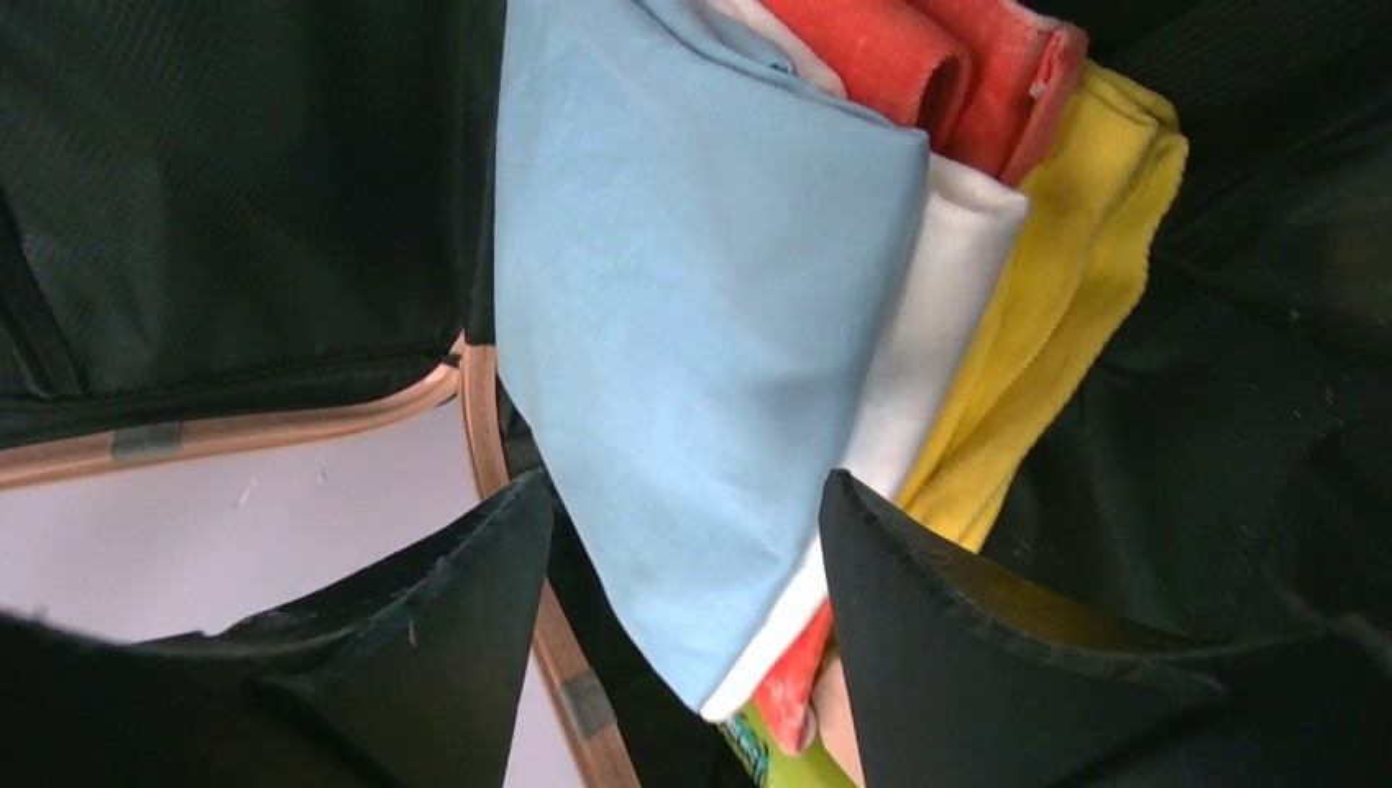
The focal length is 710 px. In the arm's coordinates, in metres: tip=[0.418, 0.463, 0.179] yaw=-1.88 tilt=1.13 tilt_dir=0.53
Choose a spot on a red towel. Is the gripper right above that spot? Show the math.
Red towel: at (902, 64)
Going straight down, the gripper lands at: (888, 441)
Offset right in the picture ≈ 0.011 m
Offset up in the picture ≈ 0.085 m
Picture right, in the arm's axes = (cos(yaw), sin(yaw)) = (cos(-1.88), sin(-1.88)) = (-0.304, -0.953)
Picture up, in the arm's axes = (-sin(yaw), cos(yaw)) = (0.953, -0.304)
Move = offset right × picture right + offset up × picture up = 0.011 × (-0.304, -0.953) + 0.085 × (0.953, -0.304) = (0.078, -0.036) m
Goal = tip + move = (0.418, 0.463) + (0.078, -0.036) = (0.496, 0.427) m
Length of the move = √(0.078² + (-0.036)²) = 0.086 m
Lined up (within 0.02 m)? 0.086 ≥ 0.02, so no
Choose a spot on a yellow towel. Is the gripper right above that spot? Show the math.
Yellow towel: at (1103, 184)
Going straight down, the gripper lands at: (888, 441)
Offset right in the picture ≈ 0.026 m
Offset up in the picture ≈ 0.063 m
Picture right, in the arm's axes = (cos(yaw), sin(yaw)) = (cos(-1.88), sin(-1.88)) = (-0.304, -0.953)
Picture up, in the arm's axes = (-sin(yaw), cos(yaw)) = (0.953, -0.304)
Move = offset right × picture right + offset up × picture up = 0.026 × (-0.304, -0.953) + 0.063 × (0.953, -0.304) = (0.052, -0.044) m
Goal = tip + move = (0.418, 0.463) + (0.052, -0.044) = (0.470, 0.419) m
Length of the move = √(0.052² + (-0.044)²) = 0.068 m
Lined up (within 0.02 m)? 0.068 ≥ 0.02, so no
